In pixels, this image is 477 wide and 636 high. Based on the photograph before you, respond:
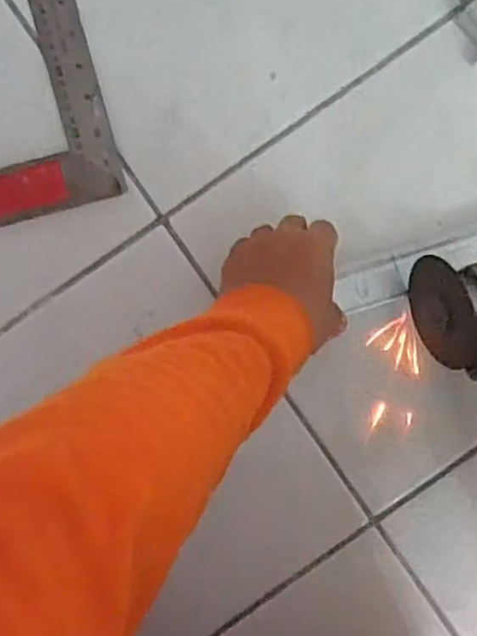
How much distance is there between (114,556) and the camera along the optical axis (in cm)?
20.6

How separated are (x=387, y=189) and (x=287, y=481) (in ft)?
0.831

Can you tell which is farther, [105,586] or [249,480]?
[249,480]

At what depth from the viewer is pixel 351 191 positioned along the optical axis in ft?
1.845

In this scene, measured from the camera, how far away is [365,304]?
1.747 feet

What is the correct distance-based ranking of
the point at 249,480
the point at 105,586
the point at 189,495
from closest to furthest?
the point at 105,586, the point at 189,495, the point at 249,480

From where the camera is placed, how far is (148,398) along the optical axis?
0.258 meters

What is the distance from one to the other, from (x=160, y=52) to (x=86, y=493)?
0.431 metres

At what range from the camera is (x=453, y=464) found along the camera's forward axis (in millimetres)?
541

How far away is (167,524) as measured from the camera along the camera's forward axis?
0.807 ft

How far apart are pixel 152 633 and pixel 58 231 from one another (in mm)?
331

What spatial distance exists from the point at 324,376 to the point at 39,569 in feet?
1.287

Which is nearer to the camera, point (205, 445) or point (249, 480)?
point (205, 445)

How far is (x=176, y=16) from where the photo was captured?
546 mm

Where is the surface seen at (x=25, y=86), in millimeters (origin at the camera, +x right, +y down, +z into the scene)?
(-168, -180, 543)

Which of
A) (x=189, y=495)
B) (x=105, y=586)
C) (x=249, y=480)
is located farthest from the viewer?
(x=249, y=480)

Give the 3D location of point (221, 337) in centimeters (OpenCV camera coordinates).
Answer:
(-0.9, 1.1, 35.0)

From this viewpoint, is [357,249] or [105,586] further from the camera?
[357,249]

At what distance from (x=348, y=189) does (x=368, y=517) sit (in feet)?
0.886

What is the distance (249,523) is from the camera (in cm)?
53.8

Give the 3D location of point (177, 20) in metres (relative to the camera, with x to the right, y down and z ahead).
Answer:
(-0.049, -0.229, 0.547)

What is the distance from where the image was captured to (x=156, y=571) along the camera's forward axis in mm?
239

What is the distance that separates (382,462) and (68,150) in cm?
35.7
